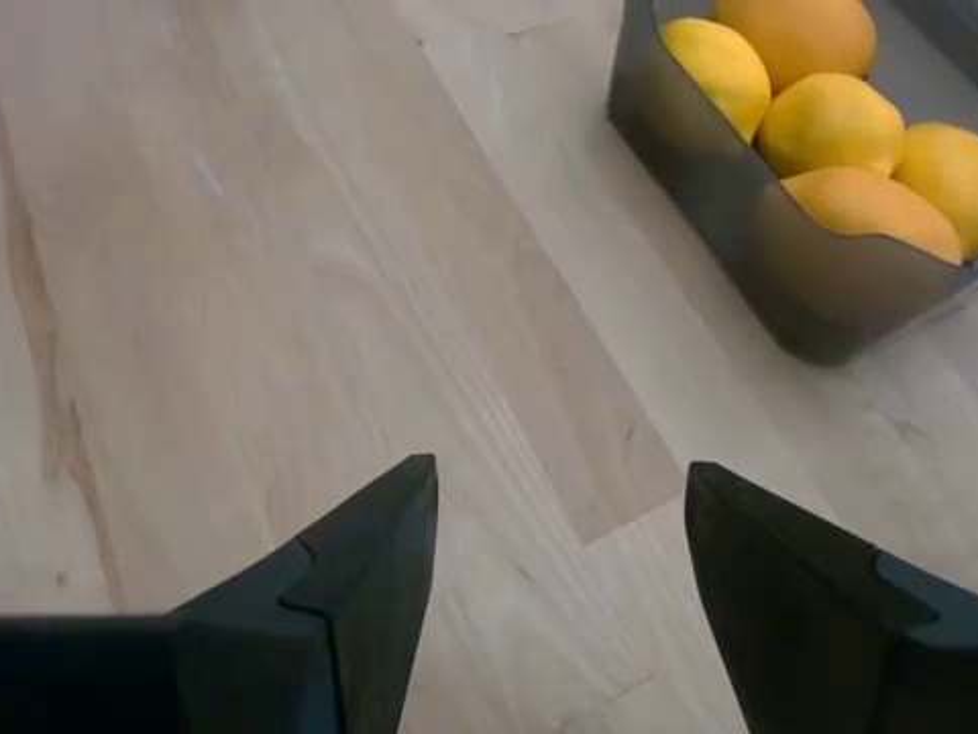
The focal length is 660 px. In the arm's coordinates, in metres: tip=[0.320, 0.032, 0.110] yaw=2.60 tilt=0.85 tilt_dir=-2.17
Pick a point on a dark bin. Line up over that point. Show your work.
Dark bin: pixel (972, 72)
Going straight down, the gripper lands at: (515, 603)
Offset right in the image ≈ 0.265 m
Offset up in the image ≈ 0.293 m
Image right, in the arm's axes = (cos(yaw), sin(yaw)) = (cos(2.60), sin(2.60)) = (-0.857, 0.516)
Image up, in the arm's axes = (-sin(yaw), cos(yaw)) = (-0.516, -0.857)
Move = offset right · image right + offset up · image up = 0.265 · (-0.857, 0.516) + 0.293 · (-0.516, -0.857) = (-0.378, -0.114) m
Goal = tip + move = (0.320, 0.032) + (-0.378, -0.114) = (-0.058, -0.082) m
Length of the move = √((-0.378)² + (-0.114)²) = 0.395 m
Lined up to begin with (within 0.02 m)? 0.395 ≥ 0.02, so no
